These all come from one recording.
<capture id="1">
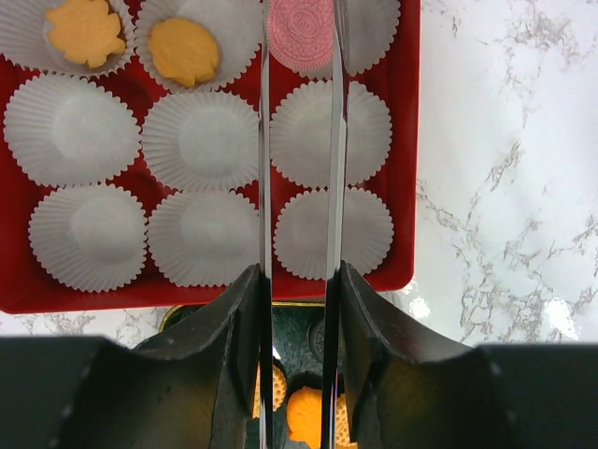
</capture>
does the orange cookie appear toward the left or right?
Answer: left
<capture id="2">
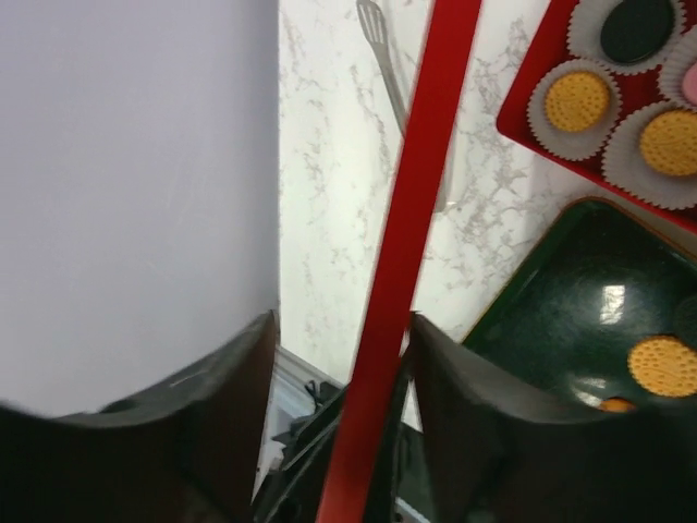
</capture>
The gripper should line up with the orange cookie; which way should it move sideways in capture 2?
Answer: right
